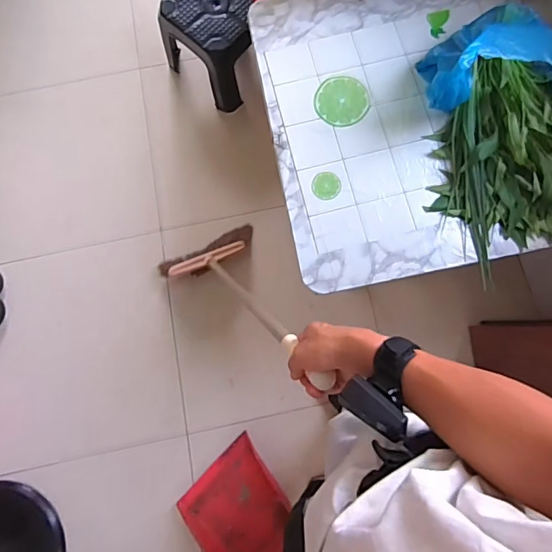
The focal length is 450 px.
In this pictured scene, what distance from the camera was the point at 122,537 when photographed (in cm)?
145.6

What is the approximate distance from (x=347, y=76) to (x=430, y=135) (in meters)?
0.21

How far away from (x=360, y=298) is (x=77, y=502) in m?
0.99

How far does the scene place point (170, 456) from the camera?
1536mm

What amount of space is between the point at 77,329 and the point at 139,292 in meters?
0.21

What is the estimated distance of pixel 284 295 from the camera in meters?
1.40

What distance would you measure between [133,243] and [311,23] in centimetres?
93.7

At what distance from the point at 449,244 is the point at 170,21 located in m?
0.99

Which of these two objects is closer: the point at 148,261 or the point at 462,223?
the point at 462,223

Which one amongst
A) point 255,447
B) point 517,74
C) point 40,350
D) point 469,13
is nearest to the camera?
point 517,74

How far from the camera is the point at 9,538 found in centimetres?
147.1

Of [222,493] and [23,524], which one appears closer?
[222,493]

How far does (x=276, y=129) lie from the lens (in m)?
0.90

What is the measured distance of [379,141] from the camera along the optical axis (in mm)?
885

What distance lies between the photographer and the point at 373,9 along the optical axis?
91.4cm

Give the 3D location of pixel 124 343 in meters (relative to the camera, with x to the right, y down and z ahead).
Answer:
(-0.489, 0.200, 1.572)

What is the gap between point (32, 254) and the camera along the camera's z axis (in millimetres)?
1500

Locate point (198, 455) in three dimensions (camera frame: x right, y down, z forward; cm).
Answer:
(-20.5, 46.8, 135.6)

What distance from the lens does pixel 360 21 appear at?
0.92m

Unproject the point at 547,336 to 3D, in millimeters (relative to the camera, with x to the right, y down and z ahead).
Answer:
(517, 107, 873)

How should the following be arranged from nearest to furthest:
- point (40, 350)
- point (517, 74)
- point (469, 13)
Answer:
point (517, 74) → point (469, 13) → point (40, 350)

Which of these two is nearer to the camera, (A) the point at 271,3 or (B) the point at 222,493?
(A) the point at 271,3

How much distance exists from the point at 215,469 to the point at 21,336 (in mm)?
710
